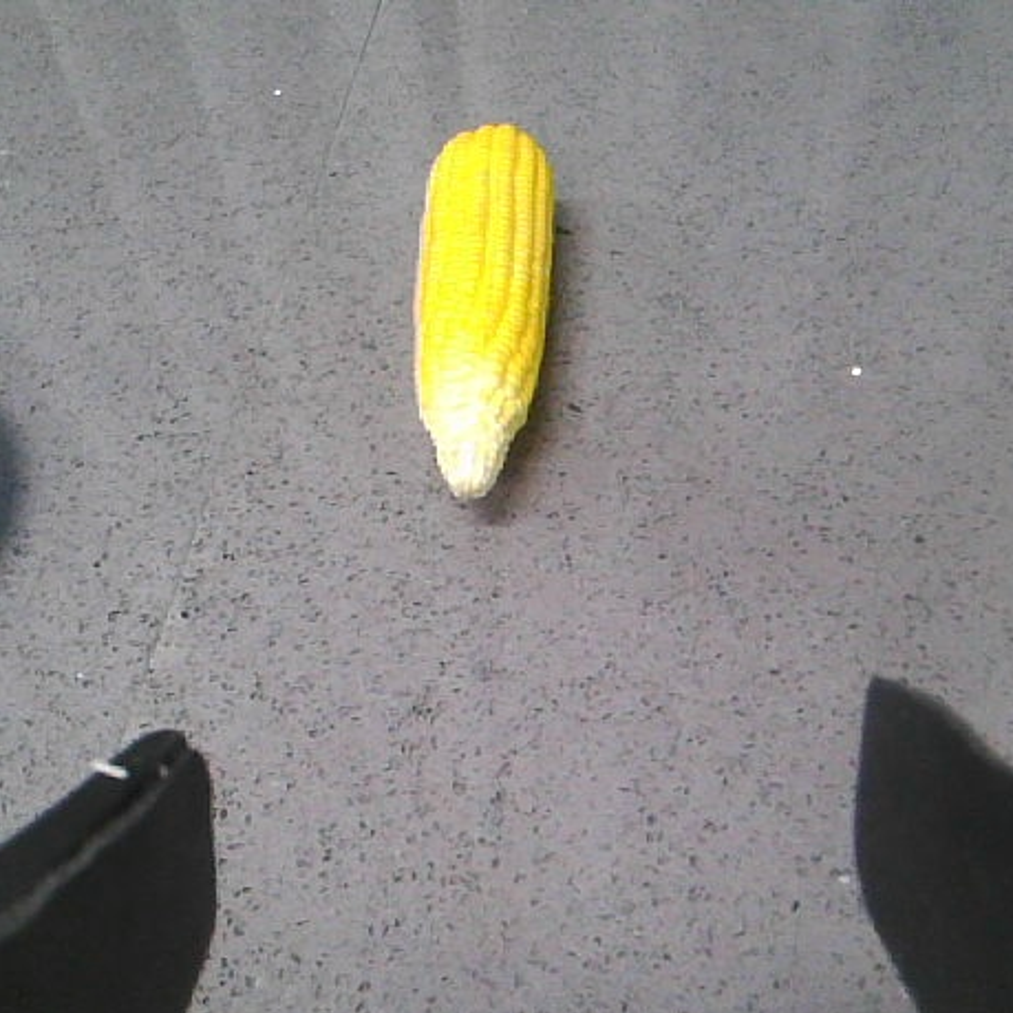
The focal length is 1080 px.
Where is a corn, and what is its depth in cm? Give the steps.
Location: (486, 232)
Edges: (414, 305), (546, 316)
Size in pixels = sqrt((546 - 414)**2 + (316 - 305)**2) = 132 px
Actual size ~ 4.6 cm
Depth = focal length * actual size / size in pixels = 1080 * 4.6 / 132 = 37.6 cm
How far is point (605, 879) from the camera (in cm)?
28.1
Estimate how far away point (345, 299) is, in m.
0.440
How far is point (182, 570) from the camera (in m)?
0.350
